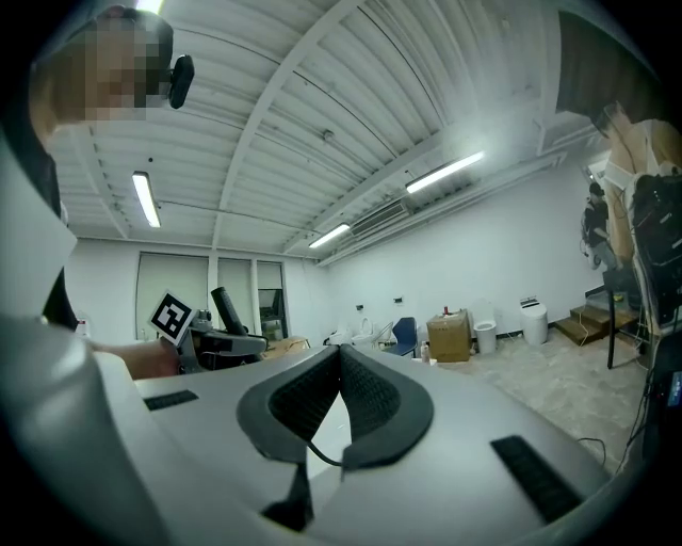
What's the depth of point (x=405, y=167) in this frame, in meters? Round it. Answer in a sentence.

The camera is 1.8 m from point (x=405, y=167).

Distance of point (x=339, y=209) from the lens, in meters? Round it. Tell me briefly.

Estimated at 2.5 m.

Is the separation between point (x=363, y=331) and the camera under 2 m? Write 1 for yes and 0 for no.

0

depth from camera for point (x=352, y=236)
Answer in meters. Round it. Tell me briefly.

Approximately 3.8 m.

